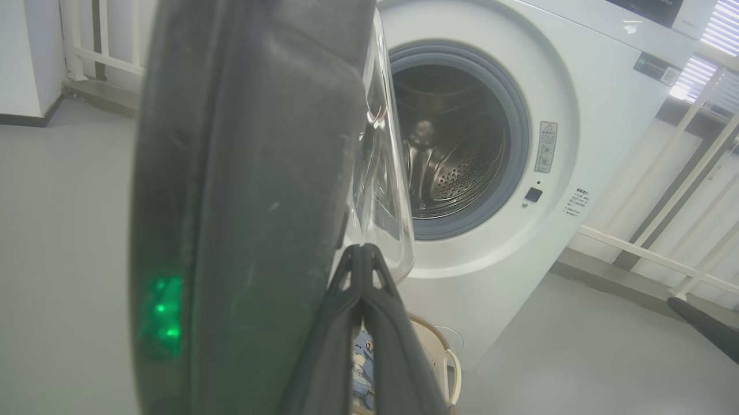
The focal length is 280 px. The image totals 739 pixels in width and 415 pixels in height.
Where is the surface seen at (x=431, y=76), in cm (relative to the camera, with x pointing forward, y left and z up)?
(44.6, -9.8, 23.3)

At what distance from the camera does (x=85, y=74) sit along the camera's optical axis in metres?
1.533

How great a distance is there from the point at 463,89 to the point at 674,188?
154.7 centimetres

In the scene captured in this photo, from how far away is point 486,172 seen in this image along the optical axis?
49.6cm

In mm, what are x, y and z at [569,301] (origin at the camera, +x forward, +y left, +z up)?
(1183, -847, -331)

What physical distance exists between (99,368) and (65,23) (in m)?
2.005

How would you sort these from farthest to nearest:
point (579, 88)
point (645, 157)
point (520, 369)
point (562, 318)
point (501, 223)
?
point (645, 157) > point (562, 318) > point (520, 369) > point (501, 223) > point (579, 88)

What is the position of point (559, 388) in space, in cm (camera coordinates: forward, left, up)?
(74.7, -51.1, -44.7)

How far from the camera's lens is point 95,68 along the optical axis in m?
1.510

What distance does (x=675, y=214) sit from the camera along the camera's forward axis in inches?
51.99

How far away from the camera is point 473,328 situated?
2.012ft

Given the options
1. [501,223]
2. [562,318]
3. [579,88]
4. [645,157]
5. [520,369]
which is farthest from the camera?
[645,157]

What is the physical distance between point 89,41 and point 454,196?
2120 mm

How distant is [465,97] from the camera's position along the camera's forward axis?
1.486 feet

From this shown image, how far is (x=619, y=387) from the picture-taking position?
81.5 centimetres

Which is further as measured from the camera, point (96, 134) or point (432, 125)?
point (96, 134)

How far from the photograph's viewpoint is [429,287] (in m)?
0.585

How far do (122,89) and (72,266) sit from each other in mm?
1457

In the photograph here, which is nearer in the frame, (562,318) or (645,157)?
(562,318)

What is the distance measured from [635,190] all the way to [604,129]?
1268 mm

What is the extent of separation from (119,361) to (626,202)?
6.347 ft

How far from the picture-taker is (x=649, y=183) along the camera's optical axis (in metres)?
1.296

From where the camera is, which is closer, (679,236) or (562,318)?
(562,318)
